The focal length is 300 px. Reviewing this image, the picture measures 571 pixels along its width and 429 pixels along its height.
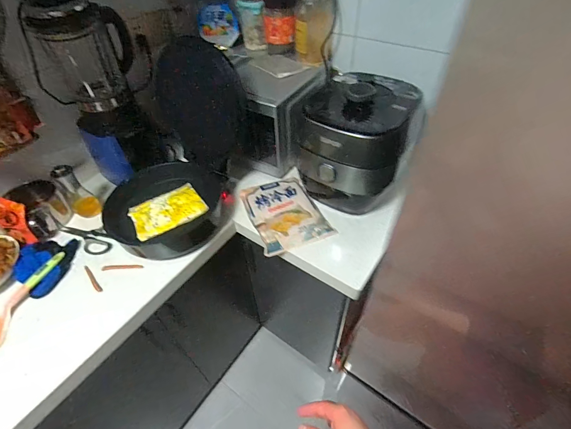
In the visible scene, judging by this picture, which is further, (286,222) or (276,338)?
(276,338)

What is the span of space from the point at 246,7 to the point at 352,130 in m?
0.577

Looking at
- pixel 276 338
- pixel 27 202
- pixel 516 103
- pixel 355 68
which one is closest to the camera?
pixel 516 103

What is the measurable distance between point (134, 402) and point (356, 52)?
151.3 cm

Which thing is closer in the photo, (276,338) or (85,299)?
(85,299)

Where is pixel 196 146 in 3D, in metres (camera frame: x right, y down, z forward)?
(-0.269, -0.205, 0.917)

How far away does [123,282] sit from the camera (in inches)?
29.43

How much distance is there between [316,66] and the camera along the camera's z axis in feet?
3.142

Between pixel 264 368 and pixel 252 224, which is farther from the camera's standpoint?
pixel 264 368

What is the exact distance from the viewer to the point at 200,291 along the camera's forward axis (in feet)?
4.682

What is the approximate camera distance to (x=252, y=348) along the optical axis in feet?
4.895

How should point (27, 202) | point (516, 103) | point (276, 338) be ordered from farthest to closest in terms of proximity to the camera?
point (276, 338) > point (27, 202) > point (516, 103)

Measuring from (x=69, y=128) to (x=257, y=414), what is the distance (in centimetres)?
138.3

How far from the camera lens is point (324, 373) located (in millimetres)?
1362

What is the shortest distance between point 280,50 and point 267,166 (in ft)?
1.232

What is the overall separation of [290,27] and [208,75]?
0.300 m

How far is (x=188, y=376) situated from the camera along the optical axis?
134.6 centimetres

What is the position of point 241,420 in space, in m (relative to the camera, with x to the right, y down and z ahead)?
(-0.200, 0.929, 1.375)

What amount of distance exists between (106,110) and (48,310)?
0.521m

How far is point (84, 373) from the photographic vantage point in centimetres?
66.2

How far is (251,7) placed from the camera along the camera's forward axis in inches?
37.50

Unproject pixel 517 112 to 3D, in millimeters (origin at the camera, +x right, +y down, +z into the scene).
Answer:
(332, -146, 434)

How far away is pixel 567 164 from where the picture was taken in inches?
15.01
